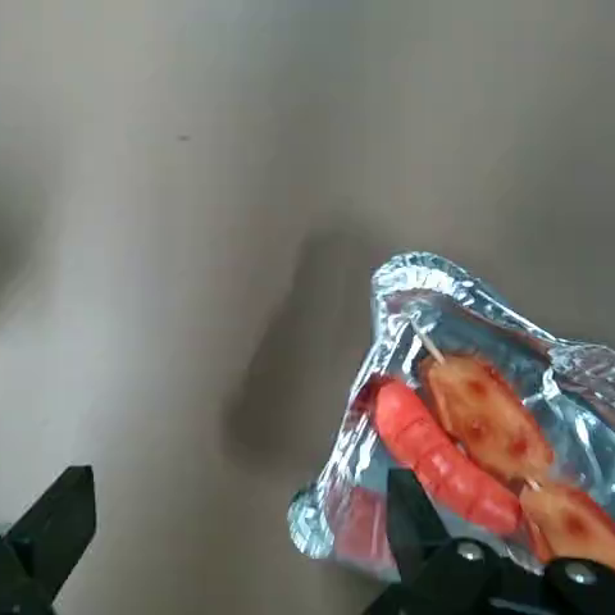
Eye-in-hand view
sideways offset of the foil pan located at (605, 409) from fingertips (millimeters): right by 182
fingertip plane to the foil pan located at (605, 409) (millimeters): 105
